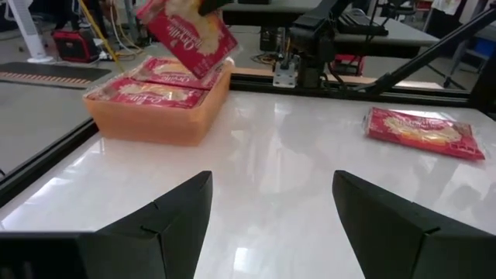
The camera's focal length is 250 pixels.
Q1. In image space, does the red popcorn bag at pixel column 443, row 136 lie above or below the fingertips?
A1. Above.

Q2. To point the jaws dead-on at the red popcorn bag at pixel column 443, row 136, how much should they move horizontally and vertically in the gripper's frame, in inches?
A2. 11.9 in to the right / 2.9 in down.

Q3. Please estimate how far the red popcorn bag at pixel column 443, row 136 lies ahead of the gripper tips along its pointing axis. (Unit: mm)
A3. Around 284 mm.

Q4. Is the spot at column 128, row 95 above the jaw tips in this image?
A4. Yes.

